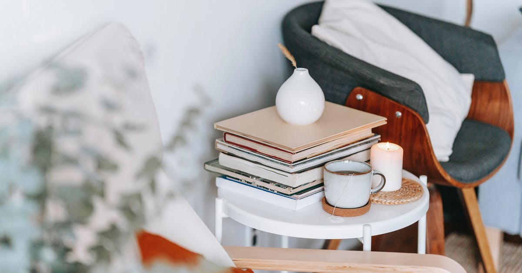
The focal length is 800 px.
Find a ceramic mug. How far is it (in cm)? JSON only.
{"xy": [349, 183], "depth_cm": 144.5}
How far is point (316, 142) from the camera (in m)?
1.506
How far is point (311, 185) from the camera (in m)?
1.521
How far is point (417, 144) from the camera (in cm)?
178.4
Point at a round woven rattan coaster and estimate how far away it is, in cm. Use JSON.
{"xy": [399, 194], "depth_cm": 155.8}
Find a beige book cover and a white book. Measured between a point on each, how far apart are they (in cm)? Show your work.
Beige book cover: at (300, 134), depth ≈ 154.2 cm
White book: at (298, 164), depth ≈ 149.0 cm
Difference in the image plane ≈ 5.6 cm
Depth difference = 154.2 − 149.0 = 5.2 cm
Total distance = √(difference in the image plane² + depth difference²) = √(5.6² + 5.2²) = 7.6 cm
